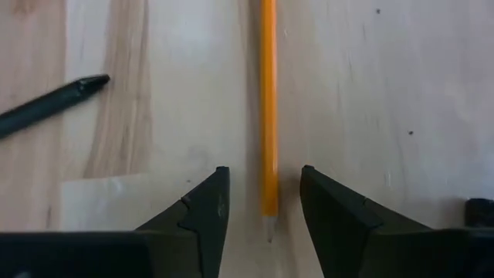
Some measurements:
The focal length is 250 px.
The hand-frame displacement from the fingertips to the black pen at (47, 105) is 10.9 centimetres left, 2.8 centimetres up and 2.5 centimetres forward.
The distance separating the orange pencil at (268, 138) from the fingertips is 2.1 centimetres.
